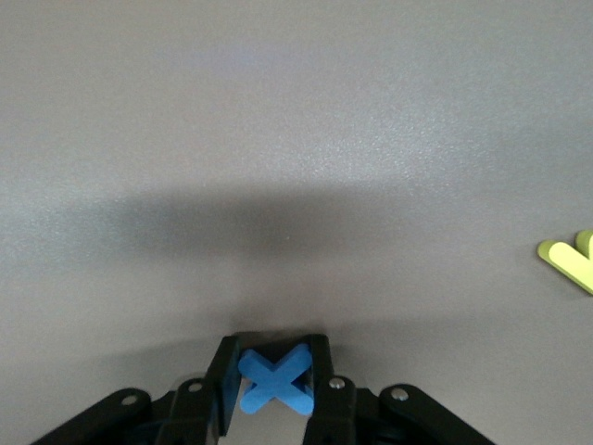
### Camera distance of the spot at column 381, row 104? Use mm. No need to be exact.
~143 mm

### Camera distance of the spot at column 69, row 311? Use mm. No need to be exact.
~157 mm

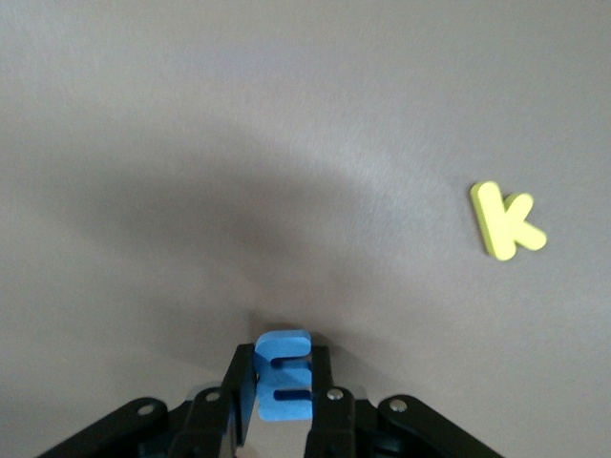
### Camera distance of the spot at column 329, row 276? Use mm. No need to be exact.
~157 mm

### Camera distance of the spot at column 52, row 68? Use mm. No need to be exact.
~145 mm

